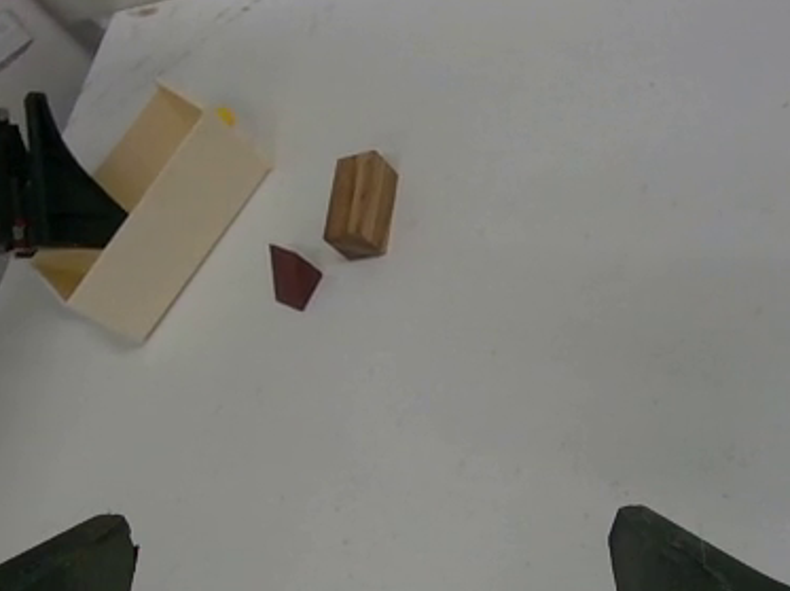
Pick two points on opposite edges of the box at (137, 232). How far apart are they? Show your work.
Real size ~ 16.7 cm
Edges: (80, 312), (223, 115)
Size in the image = sqrt((223 - 80)**2 + (312 - 115)**2) = 243 px
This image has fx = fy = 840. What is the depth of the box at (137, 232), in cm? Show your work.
Depth = focal length * real size / size in the image = 840 * 16.7 / 243 = 57.7 cm
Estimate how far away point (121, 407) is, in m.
0.615
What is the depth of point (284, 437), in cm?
51.9
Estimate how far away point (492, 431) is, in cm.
44.3
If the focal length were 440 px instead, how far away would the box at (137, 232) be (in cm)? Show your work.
Depth = focal length * real size / size in the image = 440 * 16.7 / 243 = 30.2 cm
